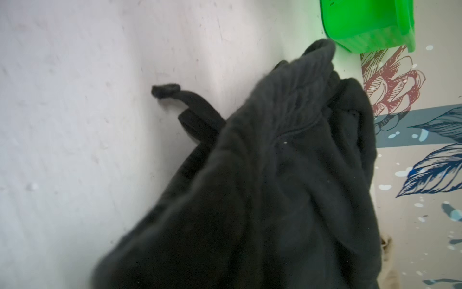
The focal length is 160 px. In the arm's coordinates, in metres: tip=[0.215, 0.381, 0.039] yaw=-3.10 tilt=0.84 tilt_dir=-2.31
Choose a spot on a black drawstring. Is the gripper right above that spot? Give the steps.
Black drawstring: at (172, 92)
Going straight down, the gripper lands at: (203, 219)
Gap right in the image ≈ -0.028 m
Gap up in the image ≈ 0.079 m
Image right, in the arm's axes = (cos(yaw), sin(yaw)) = (cos(-3.10), sin(-3.10)) = (-0.999, -0.042)
Image up, in the arm's axes = (-sin(yaw), cos(yaw)) = (0.042, -0.999)
Move = gap right × image right + gap up × image up = -0.028 × (-0.999, -0.042) + 0.079 × (0.042, -0.999) = (0.031, -0.078) m
Goal = tip + move = (0.215, 0.381) + (0.031, -0.078) = (0.246, 0.303) m
Length of the move = √(0.031² + (-0.078)²) = 0.084 m
Lined up (within 0.02 m)? 0.084 ≥ 0.02, so no
